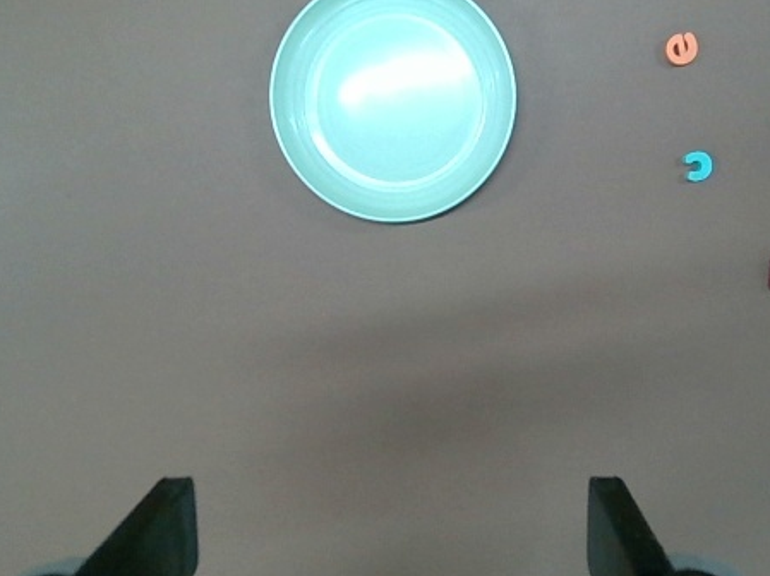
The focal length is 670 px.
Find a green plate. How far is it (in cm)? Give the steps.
Location: (393, 98)
Opposite edges: (268, 97), (517, 97)
Size in pixels = 517 - 268 = 249 px
True size ≈ 19.9 cm
Depth = focal length · true size / size in pixels = 670 · 19.9 / 249 = 53.5 cm
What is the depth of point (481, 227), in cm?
56.6
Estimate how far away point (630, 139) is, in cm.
55.5
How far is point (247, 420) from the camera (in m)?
0.59
